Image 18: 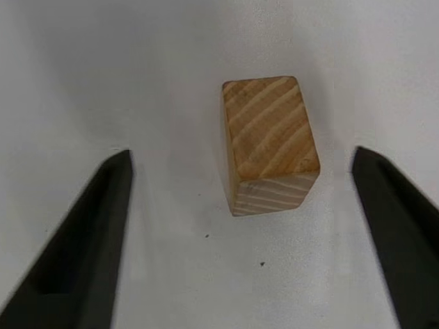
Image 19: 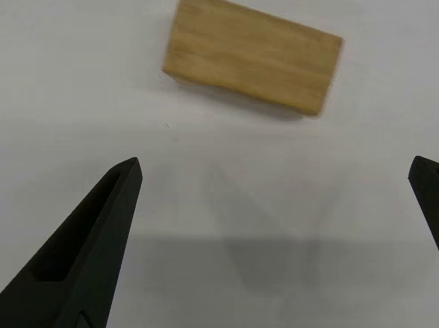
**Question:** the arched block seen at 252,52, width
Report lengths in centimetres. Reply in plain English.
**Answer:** The arched block seen at 252,52 has a width of 2.9 cm.

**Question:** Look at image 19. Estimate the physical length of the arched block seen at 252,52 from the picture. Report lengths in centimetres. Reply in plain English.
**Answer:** In the real world, the longest dimension of the arched block seen at 252,52 is about 5.9 cm.

